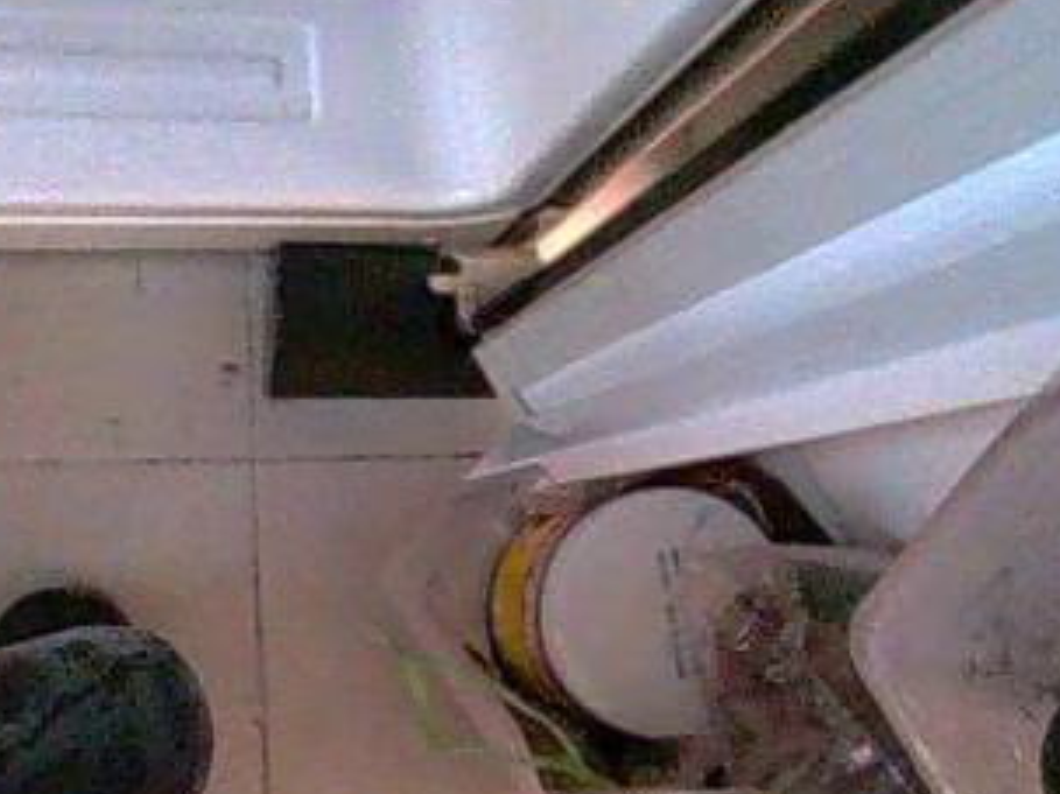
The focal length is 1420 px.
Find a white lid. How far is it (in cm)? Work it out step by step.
Location: (624, 655)
Edges: (602, 719), (675, 490)
Size in pixels = sqrt((675 - 602)**2 + (719 - 490)**2) = 240 px
Real size ~ 7.5 cm
Distance = focal length * real size / size in pixels = 1420 * 7.5 / 240 = 44.4 cm
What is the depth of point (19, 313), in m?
0.608
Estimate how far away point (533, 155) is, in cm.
48.7
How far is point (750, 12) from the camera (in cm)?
32.7
